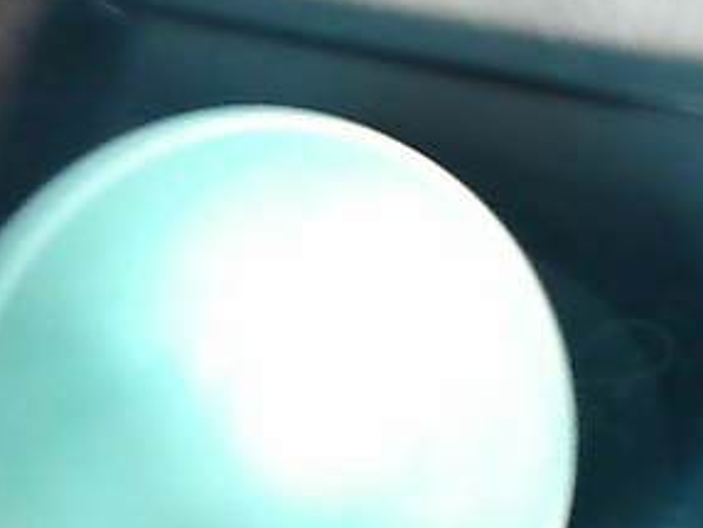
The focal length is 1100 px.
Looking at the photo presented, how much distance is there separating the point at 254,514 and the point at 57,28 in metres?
0.134

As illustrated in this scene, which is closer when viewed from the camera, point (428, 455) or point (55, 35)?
point (428, 455)

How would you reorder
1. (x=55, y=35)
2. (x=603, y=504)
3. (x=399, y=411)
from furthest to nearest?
(x=55, y=35), (x=399, y=411), (x=603, y=504)

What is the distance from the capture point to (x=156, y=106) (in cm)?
28.1

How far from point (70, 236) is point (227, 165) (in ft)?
0.112

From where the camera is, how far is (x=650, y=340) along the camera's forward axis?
0.224 meters

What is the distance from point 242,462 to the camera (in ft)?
0.821

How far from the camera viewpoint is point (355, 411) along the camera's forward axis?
9.69 inches

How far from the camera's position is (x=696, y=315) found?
0.221 meters

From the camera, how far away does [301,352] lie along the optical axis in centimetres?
25.1

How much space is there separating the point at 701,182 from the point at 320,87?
0.301ft

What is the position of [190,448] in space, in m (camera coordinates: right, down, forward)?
(-0.035, 0.041, 0.248)

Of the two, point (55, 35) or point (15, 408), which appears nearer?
point (15, 408)

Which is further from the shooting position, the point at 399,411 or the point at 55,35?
the point at 55,35

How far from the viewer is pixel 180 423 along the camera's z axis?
0.248 m

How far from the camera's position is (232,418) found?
252mm

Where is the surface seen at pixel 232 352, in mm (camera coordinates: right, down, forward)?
(-27, 20, 252)

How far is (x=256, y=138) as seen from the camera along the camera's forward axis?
8.58 inches

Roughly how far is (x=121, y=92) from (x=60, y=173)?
2.5 centimetres

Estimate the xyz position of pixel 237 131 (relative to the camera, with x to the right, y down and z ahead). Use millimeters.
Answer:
(-21, -25, 217)

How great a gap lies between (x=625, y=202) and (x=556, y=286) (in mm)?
23

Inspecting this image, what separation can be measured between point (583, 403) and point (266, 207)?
78mm

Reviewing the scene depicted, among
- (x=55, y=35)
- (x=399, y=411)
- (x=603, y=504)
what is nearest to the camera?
(x=603, y=504)
